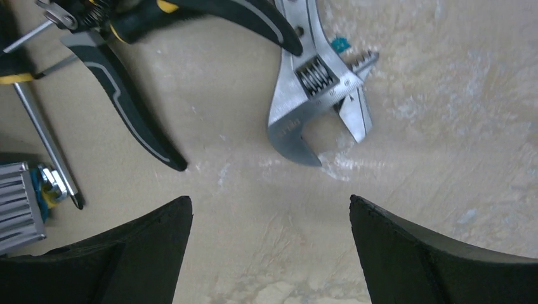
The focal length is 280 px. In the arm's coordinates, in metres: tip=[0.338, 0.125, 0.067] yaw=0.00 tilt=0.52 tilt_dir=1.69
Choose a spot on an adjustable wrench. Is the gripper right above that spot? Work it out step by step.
Adjustable wrench: at (318, 87)
Where the gripper would land: (276, 169)
Gap right in the picture: about 0.026 m
Gap up in the picture: about 0.060 m
Picture right, in the arm's axes = (cos(yaw), sin(yaw)) = (cos(0.00), sin(0.00)) = (1.000, 0.000)
Picture up, in the arm's axes = (-sin(yaw), cos(yaw)) = (0.000, 1.000)
Move = gap right * picture right + gap up * picture up = 0.026 * (1.000, 0.000) + 0.060 * (0.000, 1.000) = (0.026, 0.060) m
Goal = tip + move = (0.338, 0.125) + (0.026, 0.060) = (0.364, 0.185) m
Length of the move = sqrt(0.026^2 + 0.060^2) = 0.065 m
Lined up (within 0.02 m)? 0.065 >= 0.02, so no
